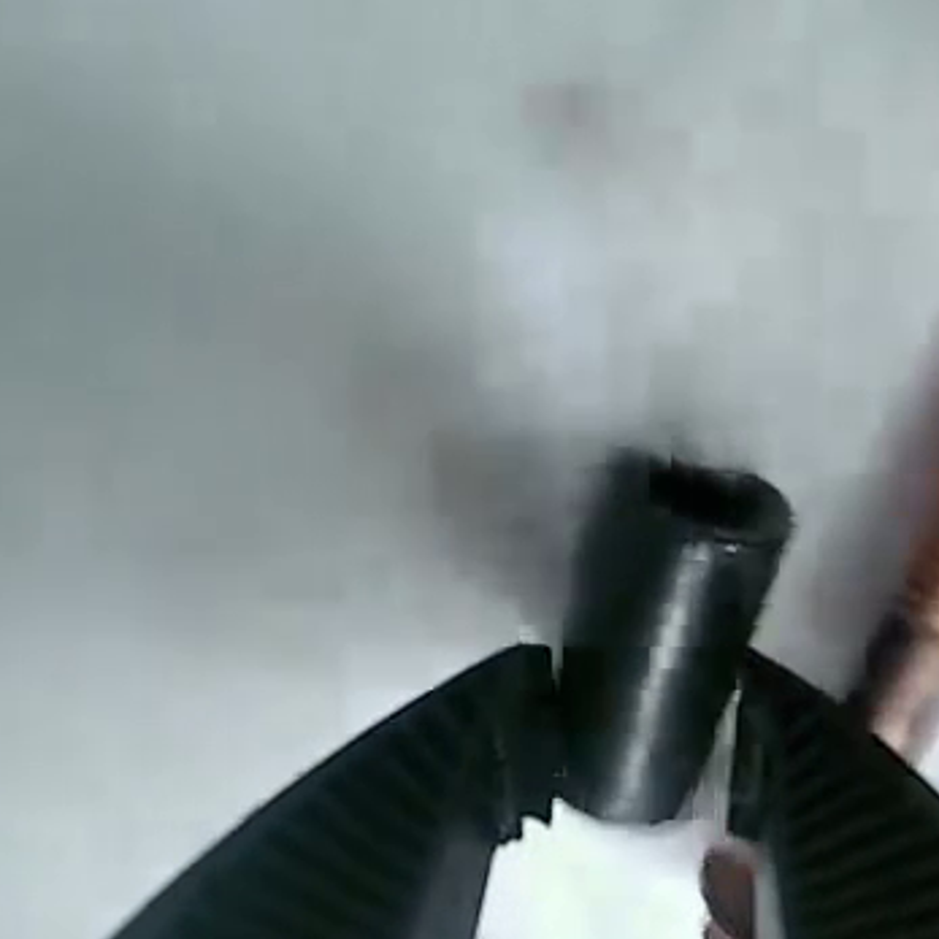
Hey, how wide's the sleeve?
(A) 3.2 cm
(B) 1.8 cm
B

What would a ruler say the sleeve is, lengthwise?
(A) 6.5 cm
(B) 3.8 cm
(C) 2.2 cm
B

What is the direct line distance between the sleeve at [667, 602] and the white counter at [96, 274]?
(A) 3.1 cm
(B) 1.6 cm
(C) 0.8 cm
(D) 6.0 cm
D

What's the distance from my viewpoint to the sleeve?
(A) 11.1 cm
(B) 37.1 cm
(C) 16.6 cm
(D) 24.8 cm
A

